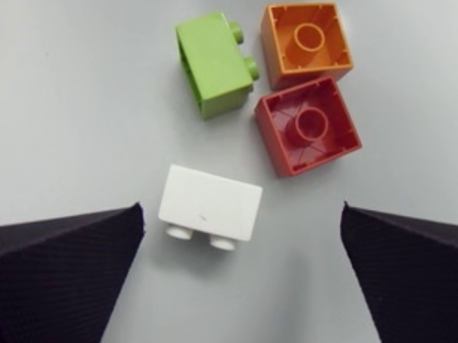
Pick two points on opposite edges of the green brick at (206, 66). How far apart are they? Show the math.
Real span ≈ 2.0 cm
Opposite edges: (187, 74), (240, 54)
Span in the image = √((240 − 187)² + (74 − 54)²) = 57 px
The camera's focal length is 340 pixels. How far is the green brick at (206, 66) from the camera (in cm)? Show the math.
Distance = focal length × real span / span in the image = 340 × 2.0 / 57 = 11.9 cm
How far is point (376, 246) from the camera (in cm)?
8.3
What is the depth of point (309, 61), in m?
0.14
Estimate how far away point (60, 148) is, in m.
0.14
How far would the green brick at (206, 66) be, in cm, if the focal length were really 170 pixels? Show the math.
Distance = focal length × real span / span in the image = 170 × 2.0 / 57 = 6.0 cm
